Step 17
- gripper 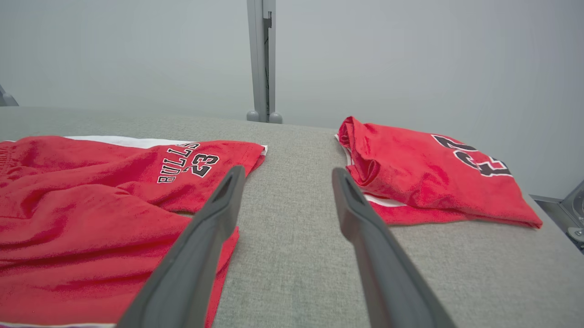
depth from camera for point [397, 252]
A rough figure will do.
66 millimetres

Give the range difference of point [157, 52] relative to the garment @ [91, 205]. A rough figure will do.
442 millimetres

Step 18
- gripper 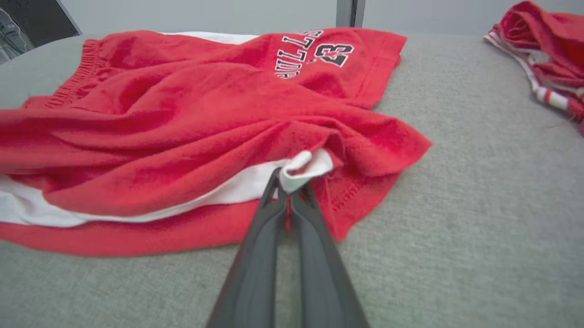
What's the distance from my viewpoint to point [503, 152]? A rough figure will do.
129 millimetres

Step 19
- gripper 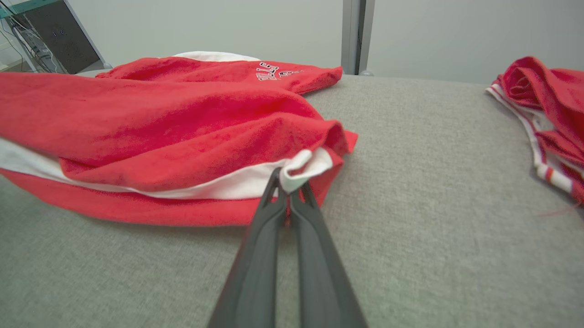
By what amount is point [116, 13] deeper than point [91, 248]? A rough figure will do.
590 millimetres

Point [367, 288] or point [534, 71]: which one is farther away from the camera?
Point [534, 71]

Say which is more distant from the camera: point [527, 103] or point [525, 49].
Point [525, 49]

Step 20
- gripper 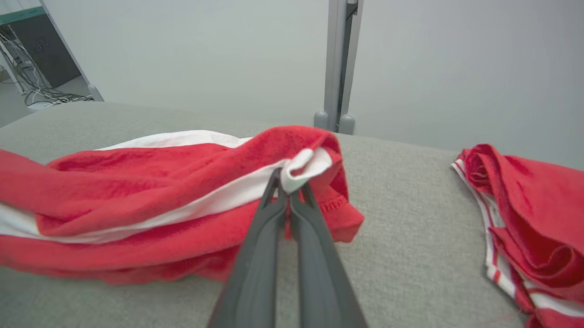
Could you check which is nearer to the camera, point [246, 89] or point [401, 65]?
Point [401, 65]

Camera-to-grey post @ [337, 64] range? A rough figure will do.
522 millimetres

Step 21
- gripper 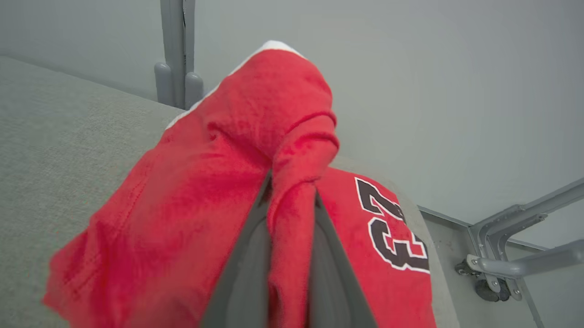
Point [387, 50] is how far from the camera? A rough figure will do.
420 millimetres

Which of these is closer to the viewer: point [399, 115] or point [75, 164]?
Point [75, 164]

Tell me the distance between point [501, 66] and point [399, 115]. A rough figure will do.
198 millimetres

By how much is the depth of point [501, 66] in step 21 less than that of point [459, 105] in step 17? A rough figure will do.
168 millimetres

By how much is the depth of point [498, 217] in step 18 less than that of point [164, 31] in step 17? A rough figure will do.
476 millimetres

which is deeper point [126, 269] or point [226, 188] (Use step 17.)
Point [126, 269]

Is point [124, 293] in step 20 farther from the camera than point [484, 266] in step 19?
Yes

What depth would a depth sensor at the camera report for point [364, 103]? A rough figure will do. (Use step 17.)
618 millimetres

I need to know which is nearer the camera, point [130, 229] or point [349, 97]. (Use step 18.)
Point [130, 229]

